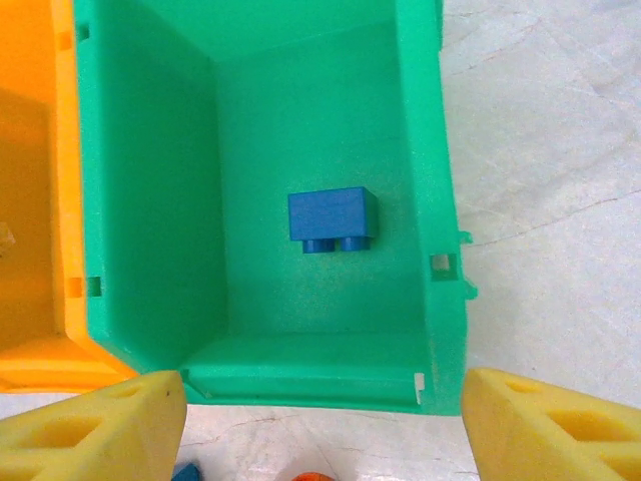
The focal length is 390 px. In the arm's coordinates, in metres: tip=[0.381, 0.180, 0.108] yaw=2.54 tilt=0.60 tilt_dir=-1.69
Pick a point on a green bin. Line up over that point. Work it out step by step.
Green bin: pixel (442, 150)
Going straight down, the gripper lands at: (374, 337)
Gap right in the picture ~ 0.029 m
Gap up in the picture ~ 0.059 m
Picture right, in the arm's axes = (cos(yaw), sin(yaw)) = (cos(2.54), sin(2.54)) = (-0.824, 0.566)
Picture up, in the arm's axes = (-sin(yaw), cos(yaw)) = (-0.566, -0.824)
Move = gap right * picture right + gap up * picture up = 0.029 * (-0.824, 0.566) + 0.059 * (-0.566, -0.824) = (-0.057, -0.032) m
Target = tip + move = (0.381, 0.180) + (-0.057, -0.032) = (0.324, 0.148) m
Length of the move = sqrt((-0.057)**2 + (-0.032)**2) = 0.065 m
Lined up to begin with (within 0.02 m)? 0.065 >= 0.02, so no
